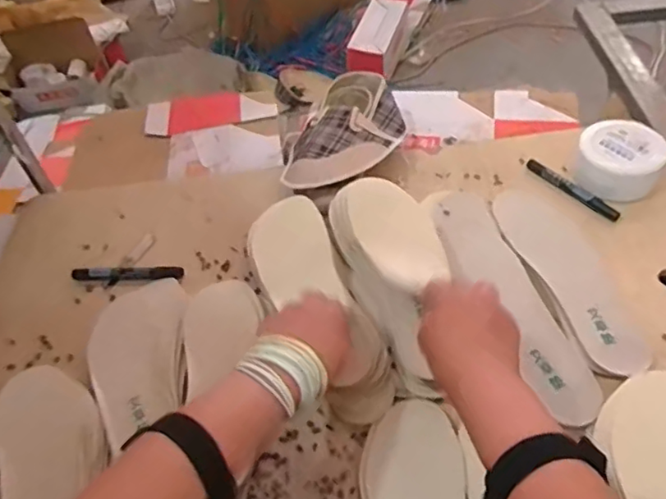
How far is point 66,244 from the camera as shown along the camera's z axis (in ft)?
2.593

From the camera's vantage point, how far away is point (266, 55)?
232.8 cm

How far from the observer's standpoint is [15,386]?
0.607m

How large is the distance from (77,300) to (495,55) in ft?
6.445

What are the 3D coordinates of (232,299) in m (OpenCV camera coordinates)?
(-0.114, 0.057, 0.672)

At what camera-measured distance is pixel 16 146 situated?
2.757ft

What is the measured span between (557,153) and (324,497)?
1.827 ft

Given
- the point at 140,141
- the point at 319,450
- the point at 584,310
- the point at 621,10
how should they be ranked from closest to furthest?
the point at 319,450
the point at 584,310
the point at 140,141
the point at 621,10

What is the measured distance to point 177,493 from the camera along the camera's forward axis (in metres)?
0.331

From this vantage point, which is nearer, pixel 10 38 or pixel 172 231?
pixel 172 231

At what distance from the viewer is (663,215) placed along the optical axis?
2.350 ft

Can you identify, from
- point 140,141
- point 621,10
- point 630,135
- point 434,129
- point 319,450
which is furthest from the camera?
point 621,10

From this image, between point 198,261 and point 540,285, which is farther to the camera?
point 198,261

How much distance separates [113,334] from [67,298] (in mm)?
102

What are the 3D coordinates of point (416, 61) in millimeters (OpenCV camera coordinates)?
(305, -687, 2133)

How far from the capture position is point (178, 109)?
1068mm

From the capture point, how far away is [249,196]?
0.815m

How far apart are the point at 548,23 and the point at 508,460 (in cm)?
236.8

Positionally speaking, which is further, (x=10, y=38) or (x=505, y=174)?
(x=10, y=38)

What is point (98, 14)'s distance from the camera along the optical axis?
2609 millimetres

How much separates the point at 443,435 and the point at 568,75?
1.926 meters

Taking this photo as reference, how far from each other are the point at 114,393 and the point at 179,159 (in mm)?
428

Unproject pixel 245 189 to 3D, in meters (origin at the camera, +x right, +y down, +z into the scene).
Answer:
(-0.124, -0.084, 0.830)
